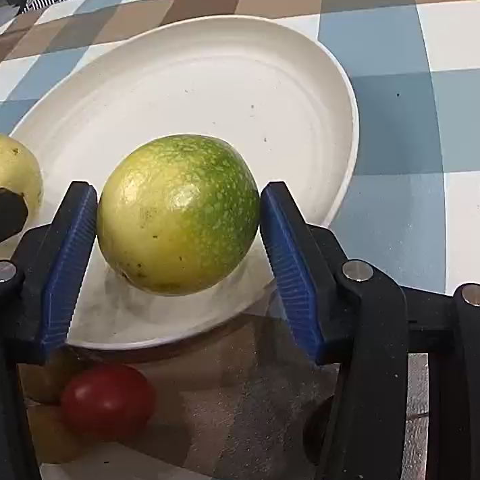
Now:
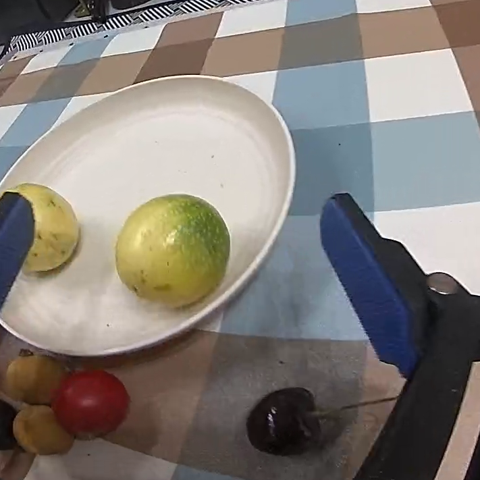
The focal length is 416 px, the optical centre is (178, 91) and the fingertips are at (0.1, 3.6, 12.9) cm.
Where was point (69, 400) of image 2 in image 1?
[83, 400]
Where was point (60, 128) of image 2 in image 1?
[75, 77]
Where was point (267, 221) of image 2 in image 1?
[324, 182]
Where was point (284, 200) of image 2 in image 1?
[348, 157]
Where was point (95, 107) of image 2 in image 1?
[114, 53]
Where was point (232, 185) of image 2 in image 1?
[277, 139]
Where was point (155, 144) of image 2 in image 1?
[184, 93]
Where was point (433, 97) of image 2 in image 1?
out of view
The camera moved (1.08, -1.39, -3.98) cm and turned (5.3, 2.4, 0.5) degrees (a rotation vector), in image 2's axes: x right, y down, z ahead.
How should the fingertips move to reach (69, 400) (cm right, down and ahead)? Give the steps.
Same point in image 1: (83, 400)
Lens distortion: too large to triangulate
Estimated depth: about 14.8 cm
Right of the camera: about -5.0 cm
Down from the camera: about 14.3 cm
Offset = (right, down, depth) - fingertips = (-5.0, 14.3, 14.8) - (0.1, 3.6, 12.9) = (-5.1, 10.7, 1.9) cm
Would closing now pinch that exact spot? no
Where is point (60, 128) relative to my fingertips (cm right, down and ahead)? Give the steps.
Same point in image 1: (75, 77)
Lens distortion: too large to triangulate
Estimated depth: about 34.6 cm
Right of the camera: about -10.1 cm
Down from the camera: about 3.2 cm
Offset = (right, down, depth) - fingertips = (-10.1, 3.2, 34.6) - (0.1, 3.6, 12.9) = (-10.2, -0.4, 21.7) cm
Would closing now pinch that exact spot? no
